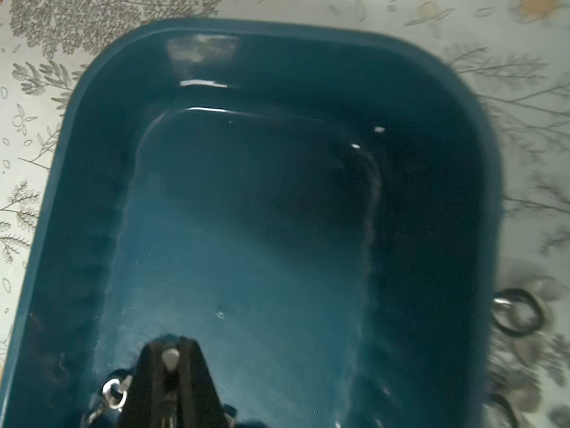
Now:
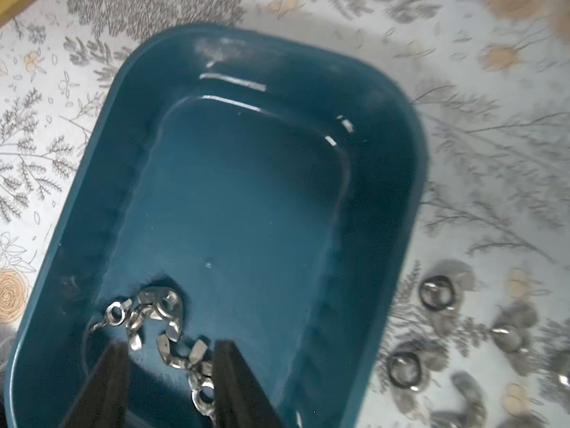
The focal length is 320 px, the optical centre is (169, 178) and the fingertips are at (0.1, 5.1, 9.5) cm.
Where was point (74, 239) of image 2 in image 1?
[53, 306]
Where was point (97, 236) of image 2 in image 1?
[81, 299]
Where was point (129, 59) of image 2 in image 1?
[84, 77]
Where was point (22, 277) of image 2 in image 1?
out of view
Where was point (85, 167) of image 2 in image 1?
[47, 213]
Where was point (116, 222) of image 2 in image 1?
[101, 278]
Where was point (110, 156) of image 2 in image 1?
[79, 198]
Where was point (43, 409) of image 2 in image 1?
out of view
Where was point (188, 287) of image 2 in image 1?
[199, 345]
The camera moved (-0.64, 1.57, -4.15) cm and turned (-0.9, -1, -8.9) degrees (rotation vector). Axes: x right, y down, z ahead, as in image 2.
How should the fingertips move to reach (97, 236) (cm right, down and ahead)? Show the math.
Same point in image 1: (81, 299)
Lens distortion: small
Without the rotation = (81, 299) rotated by (0.9, 1, 8.9) degrees = (70, 278)
Parallax in y = 278 - 236 = 42 px
Pixels from centre = 278 - 178 = 100 px
Depth = (focal length * move down - pixels from centre * move ahead) / parallax = (320 * 1.57 - 100 * (-4.15)) / 42 = (502.4 - (-415)) / 42 = 917.4 / 42 = 21.8 cm
Right of the camera: about -4.9 cm
Down from the camera: about 3.7 cm
From the fingertips = (right, down, depth) - fingertips = (-4.9, 3.7, 21.8) - (0.1, 5.1, 9.5) = (-5.0, -1.4, 12.3) cm
Is that point where the fingertips would close? no
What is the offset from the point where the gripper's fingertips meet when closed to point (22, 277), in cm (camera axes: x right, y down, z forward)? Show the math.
Same point in image 1: out of view, so can't triangulate
Depth by eye: about 25.0 cm
Right of the camera: about -11.6 cm
Down from the camera: about 7.3 cm
From the fingertips = (right, down, depth) - fingertips = (-11.6, 7.3, 25.0) - (0.1, 5.1, 9.5) = (-11.7, 2.2, 15.5) cm
Is that point where the fingertips would close? no
